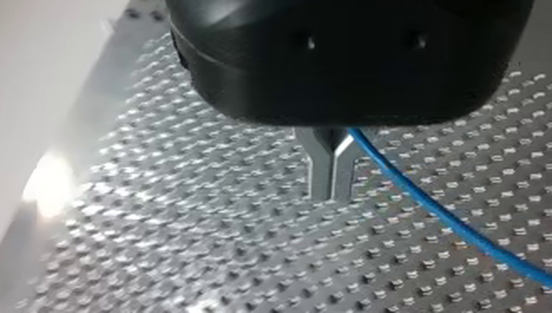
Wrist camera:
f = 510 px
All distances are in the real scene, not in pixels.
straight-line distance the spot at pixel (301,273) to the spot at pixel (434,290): 9.6 cm
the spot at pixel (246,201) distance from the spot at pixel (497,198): 19.8 cm
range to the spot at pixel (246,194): 42.5 cm
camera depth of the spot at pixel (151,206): 43.6 cm
